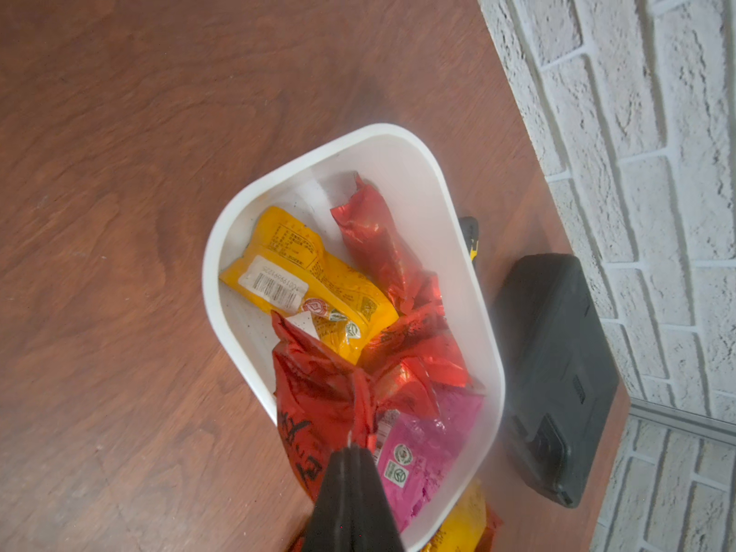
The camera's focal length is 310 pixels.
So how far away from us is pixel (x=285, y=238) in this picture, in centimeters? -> 18.2 cm
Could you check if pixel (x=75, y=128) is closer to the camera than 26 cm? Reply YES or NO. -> YES
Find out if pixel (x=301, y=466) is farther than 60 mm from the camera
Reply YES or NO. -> YES
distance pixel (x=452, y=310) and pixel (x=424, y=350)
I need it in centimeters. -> 4.2 cm
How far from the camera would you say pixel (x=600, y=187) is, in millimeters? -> 429 mm
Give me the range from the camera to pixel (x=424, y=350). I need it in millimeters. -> 231 mm
